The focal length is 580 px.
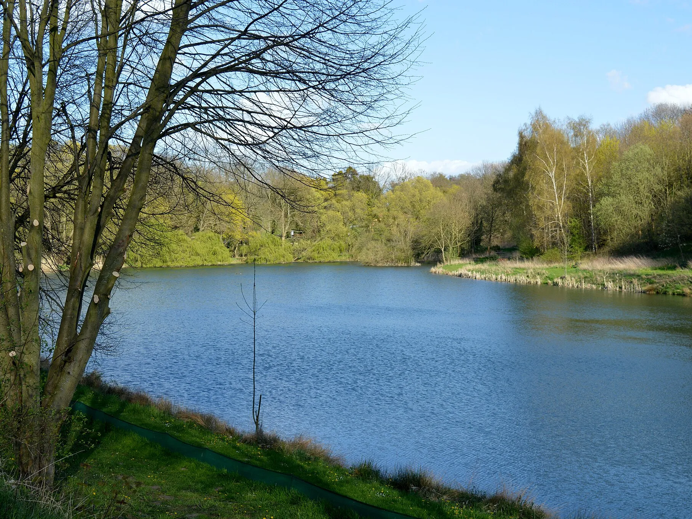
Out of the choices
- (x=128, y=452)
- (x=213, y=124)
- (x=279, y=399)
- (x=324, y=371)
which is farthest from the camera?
(x=324, y=371)

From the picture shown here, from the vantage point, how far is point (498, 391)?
11625 mm

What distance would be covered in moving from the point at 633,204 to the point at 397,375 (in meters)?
26.2

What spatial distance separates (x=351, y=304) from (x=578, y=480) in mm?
17338

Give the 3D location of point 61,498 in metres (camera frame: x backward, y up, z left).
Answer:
(-3.58, -1.46, 1.73)

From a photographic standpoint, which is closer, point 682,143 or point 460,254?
point 682,143

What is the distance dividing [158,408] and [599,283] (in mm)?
26594

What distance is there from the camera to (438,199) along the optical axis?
162ft

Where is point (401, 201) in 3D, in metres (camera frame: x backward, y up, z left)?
(-49.45, 4.95, -4.70)

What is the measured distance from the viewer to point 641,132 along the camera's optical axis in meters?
43.0

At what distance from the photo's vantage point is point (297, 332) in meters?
17.7

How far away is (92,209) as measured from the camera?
4049mm

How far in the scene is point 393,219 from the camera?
1963 inches

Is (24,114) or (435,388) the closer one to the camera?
(24,114)

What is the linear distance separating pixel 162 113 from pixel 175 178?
7.11 feet

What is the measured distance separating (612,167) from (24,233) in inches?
1412

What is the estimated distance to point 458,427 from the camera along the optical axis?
944 centimetres

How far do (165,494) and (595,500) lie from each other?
5.12 metres

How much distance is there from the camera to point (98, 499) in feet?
14.5

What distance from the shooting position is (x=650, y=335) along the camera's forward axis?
17.2m

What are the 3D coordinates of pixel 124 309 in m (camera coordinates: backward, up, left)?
(-22.05, -1.90, 8.36)

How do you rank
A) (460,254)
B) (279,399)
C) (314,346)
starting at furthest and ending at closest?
(460,254), (314,346), (279,399)

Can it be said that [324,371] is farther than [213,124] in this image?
Yes
